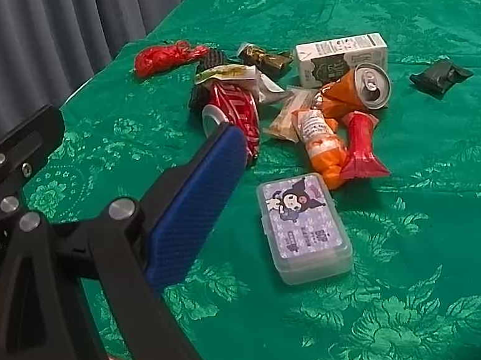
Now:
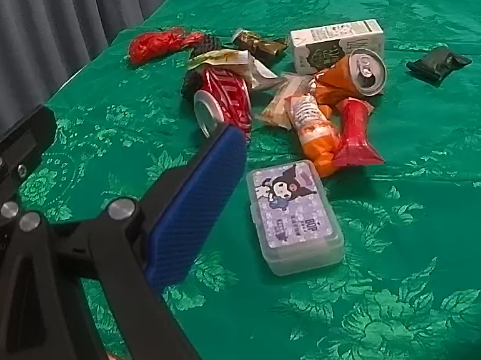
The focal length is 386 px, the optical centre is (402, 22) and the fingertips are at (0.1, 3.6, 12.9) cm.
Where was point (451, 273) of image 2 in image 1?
[456, 281]
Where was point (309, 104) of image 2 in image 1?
[316, 118]
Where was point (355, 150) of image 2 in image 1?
[361, 163]
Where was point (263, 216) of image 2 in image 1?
[275, 228]
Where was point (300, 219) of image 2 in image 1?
[310, 231]
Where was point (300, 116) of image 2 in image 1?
[308, 130]
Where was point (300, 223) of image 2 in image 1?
[311, 234]
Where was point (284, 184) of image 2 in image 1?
[294, 196]
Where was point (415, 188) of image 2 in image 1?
[419, 199]
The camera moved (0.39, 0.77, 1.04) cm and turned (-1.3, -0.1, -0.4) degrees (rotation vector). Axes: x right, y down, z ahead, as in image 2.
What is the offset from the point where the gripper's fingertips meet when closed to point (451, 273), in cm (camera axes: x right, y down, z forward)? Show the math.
In image 1: (456, 281)
Lens distortion: too large to triangulate
Depth by eye: about 23.8 cm
Right of the camera: about 3.6 cm
Down from the camera: about 18.5 cm
From the fingertips = (right, down, depth) - fingertips = (3.6, 18.5, 23.8) - (0.1, 3.6, 12.9) = (3.5, 14.9, 10.9) cm
Between the fingers? no
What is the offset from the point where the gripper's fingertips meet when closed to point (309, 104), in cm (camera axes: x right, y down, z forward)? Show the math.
In image 1: (316, 118)
Lens distortion: small
With the camera's turn undone = (316, 118) rotated by (1.3, 0.1, 0.4) degrees = (317, 108)
Disparity in x = 317 - 309 = 8 px, too small to triangulate
Depth by eye: about 35.1 cm
Right of the camera: about -8.8 cm
Down from the camera: about 7.8 cm
From the fingertips = (right, down, depth) - fingertips = (-8.8, 7.8, 35.1) - (0.1, 3.6, 12.9) = (-8.9, 4.2, 22.2) cm
Between the fingers? no
